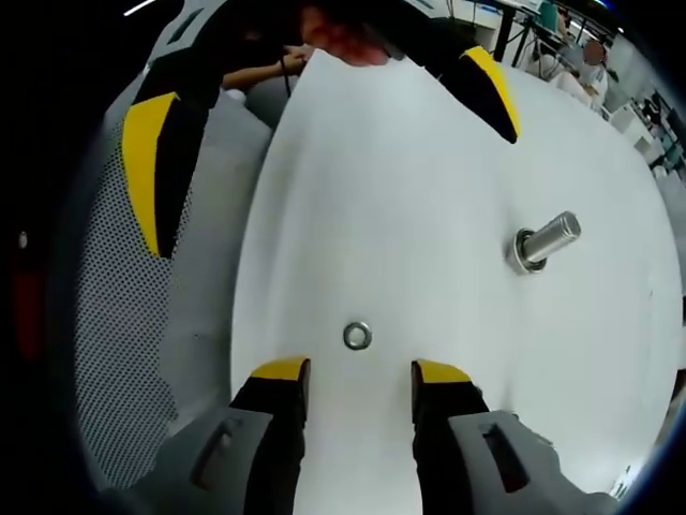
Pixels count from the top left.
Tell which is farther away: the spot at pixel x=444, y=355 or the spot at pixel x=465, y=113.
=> spot at pixel x=465, y=113
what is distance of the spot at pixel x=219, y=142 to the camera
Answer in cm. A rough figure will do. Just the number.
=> 16
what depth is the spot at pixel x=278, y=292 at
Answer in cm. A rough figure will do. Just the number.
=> 16
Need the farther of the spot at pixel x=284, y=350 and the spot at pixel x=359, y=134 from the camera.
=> spot at pixel x=359, y=134
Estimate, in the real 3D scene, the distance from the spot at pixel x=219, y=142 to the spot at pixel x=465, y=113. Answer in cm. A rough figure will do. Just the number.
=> 27
